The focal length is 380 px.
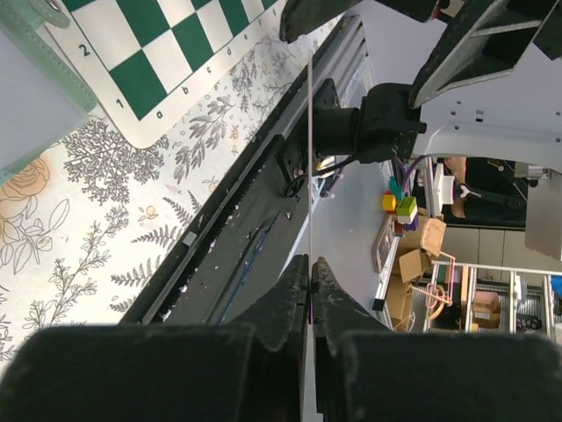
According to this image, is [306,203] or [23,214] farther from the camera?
[306,203]

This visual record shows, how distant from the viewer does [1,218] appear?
0.701 ft

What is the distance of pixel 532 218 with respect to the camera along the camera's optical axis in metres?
1.018

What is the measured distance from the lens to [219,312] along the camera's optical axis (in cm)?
36.9

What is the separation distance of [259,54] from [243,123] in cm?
8.5

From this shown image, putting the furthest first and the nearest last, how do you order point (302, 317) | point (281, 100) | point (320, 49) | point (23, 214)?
point (320, 49) > point (281, 100) > point (23, 214) > point (302, 317)

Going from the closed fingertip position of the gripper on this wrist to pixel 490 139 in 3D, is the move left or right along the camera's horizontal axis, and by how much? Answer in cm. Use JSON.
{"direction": "right", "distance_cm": 22.4}

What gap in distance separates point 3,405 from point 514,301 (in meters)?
4.244

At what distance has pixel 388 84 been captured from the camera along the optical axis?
1.471ft

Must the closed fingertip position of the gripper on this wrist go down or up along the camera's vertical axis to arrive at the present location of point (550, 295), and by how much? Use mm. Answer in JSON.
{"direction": "down", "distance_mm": 795}

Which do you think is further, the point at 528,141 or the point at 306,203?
the point at 306,203

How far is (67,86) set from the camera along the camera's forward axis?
19.9cm

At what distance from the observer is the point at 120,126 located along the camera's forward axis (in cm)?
27.2

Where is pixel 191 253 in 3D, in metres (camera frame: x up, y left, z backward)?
(-0.038, 0.077, -0.340)

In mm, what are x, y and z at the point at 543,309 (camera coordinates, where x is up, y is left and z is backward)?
(-958, -2540, -3407)

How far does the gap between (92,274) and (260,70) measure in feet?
0.891

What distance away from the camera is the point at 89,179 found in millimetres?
255

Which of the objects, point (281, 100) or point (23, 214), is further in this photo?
point (281, 100)

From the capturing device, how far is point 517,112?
402 mm

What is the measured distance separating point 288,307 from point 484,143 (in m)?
0.408

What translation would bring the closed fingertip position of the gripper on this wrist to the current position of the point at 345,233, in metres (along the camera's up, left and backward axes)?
(-0.019, -0.104, -0.512)

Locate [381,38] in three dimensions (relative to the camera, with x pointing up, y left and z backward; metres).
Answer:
(0.330, -0.193, -0.707)

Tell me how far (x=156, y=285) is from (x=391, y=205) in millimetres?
666

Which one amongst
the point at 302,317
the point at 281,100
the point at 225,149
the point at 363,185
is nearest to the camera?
the point at 302,317

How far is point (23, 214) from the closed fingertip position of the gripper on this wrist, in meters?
0.172

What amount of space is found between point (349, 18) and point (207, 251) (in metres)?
0.538

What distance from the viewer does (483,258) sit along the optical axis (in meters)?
3.742
